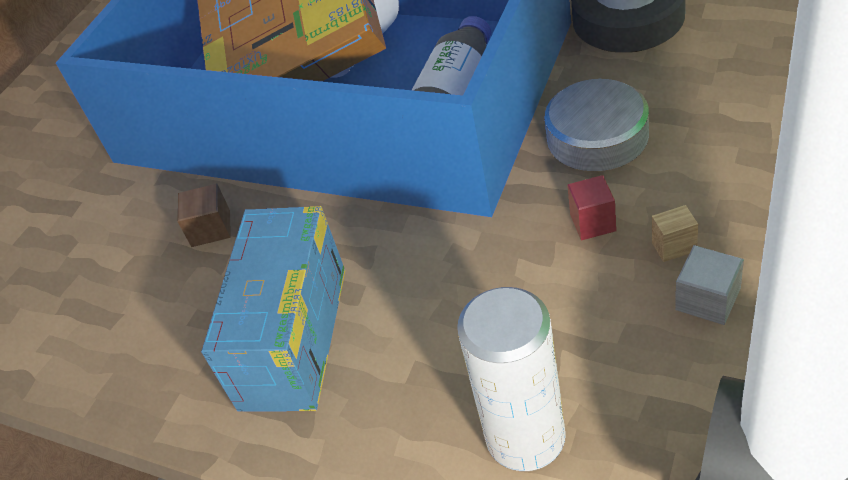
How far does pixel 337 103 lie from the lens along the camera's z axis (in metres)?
0.74

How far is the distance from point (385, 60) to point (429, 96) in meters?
0.25

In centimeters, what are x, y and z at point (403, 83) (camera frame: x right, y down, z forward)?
(-1.9, -14.9, 90.9)

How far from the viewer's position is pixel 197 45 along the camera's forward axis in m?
0.99

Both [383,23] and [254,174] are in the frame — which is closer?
[254,174]

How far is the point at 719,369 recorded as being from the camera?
0.65m

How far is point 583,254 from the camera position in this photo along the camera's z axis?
0.74 meters

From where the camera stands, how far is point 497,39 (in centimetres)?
73.6

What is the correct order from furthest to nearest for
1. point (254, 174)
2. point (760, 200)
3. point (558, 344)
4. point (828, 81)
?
point (254, 174) → point (760, 200) → point (558, 344) → point (828, 81)

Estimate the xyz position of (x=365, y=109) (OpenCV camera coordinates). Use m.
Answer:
(-0.045, -0.100, 0.733)

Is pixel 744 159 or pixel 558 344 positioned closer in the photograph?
pixel 558 344

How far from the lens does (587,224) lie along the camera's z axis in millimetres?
732

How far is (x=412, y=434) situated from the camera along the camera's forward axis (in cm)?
65.8

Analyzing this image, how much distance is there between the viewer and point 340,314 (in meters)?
0.74

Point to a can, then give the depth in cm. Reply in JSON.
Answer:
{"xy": [597, 125], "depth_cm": 77.7}

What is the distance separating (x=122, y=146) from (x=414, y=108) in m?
0.32

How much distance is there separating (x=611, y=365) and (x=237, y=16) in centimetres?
46.9

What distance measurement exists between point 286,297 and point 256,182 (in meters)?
0.23
